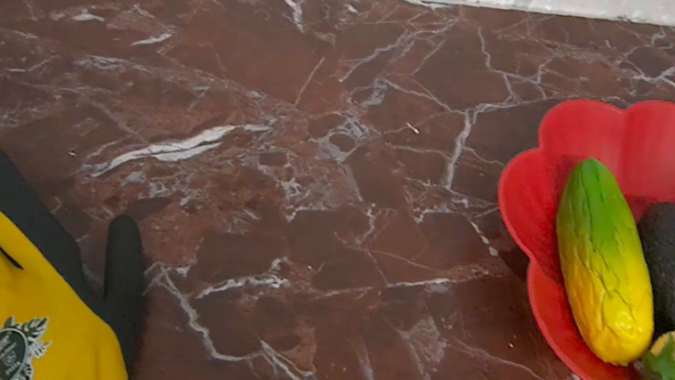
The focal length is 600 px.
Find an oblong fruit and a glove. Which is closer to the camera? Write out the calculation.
Oblong fruit: at (607, 287), depth ≈ 35.9 cm
Glove: at (20, 335), depth ≈ 29.2 cm
Compare the depths: 29.2 < 35.9
Closer to the camera: glove
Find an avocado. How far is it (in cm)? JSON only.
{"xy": [673, 238], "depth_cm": 38.5}
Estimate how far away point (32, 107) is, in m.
0.428
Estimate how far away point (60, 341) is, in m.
0.291
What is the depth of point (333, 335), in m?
0.360
